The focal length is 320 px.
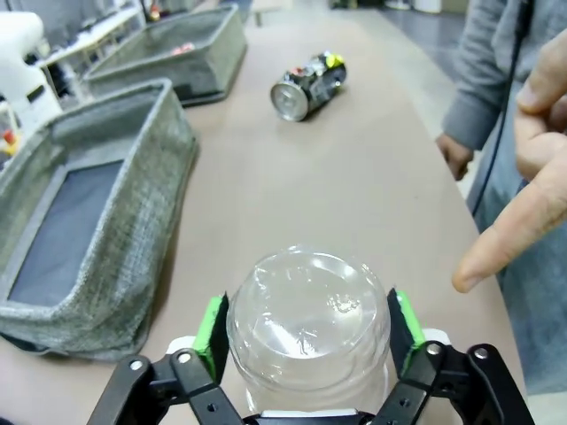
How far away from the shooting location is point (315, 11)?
3.763 m

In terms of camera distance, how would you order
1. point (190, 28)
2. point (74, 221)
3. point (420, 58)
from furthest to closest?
point (420, 58)
point (190, 28)
point (74, 221)

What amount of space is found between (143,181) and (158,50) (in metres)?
0.536

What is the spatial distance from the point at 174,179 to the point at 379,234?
0.194 meters

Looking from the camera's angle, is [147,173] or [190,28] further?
[190,28]

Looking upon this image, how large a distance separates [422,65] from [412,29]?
113.1cm

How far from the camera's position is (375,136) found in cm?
33.9

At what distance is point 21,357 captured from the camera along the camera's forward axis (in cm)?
20.8

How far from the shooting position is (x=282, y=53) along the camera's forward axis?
1.794ft

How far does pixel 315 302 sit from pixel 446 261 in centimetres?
15.2

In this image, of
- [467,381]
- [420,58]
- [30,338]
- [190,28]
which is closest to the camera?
[467,381]

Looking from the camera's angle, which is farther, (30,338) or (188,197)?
(188,197)

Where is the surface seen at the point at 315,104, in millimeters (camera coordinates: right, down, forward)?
(40, -140, 377)

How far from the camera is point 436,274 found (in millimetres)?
221

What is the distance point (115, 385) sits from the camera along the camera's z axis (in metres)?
0.082

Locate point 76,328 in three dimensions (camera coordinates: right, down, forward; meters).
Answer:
(-0.128, 0.067, 0.167)

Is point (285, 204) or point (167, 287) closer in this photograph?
point (167, 287)

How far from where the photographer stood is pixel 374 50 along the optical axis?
521mm

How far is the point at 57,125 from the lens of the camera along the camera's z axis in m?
0.352

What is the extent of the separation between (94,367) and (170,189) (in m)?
0.169

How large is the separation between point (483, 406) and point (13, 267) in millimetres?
415

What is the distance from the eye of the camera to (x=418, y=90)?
6.614ft

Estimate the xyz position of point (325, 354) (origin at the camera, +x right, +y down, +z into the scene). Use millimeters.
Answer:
(15, 48, 109)
